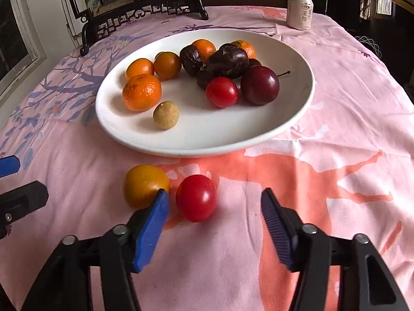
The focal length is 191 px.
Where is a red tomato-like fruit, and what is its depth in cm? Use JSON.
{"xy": [196, 202], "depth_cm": 11.6}
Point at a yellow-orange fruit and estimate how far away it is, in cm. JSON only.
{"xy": [145, 186], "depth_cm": 12.1}
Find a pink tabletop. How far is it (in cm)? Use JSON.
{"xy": [357, 134], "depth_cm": 16.1}
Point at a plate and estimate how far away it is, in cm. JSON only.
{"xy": [298, 115], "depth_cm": 13.9}
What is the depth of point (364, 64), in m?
0.25
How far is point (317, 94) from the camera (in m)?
0.20
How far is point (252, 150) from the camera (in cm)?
16.5
